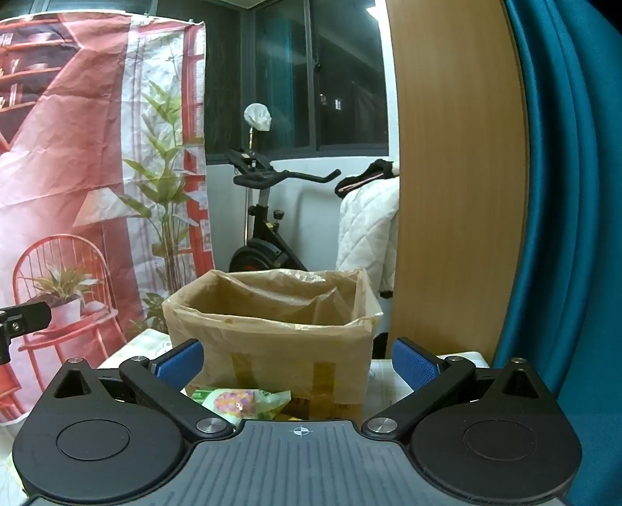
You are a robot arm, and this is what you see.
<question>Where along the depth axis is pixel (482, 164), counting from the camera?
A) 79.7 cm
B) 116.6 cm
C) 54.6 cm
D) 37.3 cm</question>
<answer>C) 54.6 cm</answer>
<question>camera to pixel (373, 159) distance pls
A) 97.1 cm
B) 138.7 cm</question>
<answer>B) 138.7 cm</answer>
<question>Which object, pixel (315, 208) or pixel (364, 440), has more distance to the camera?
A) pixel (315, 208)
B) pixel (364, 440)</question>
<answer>A) pixel (315, 208)</answer>
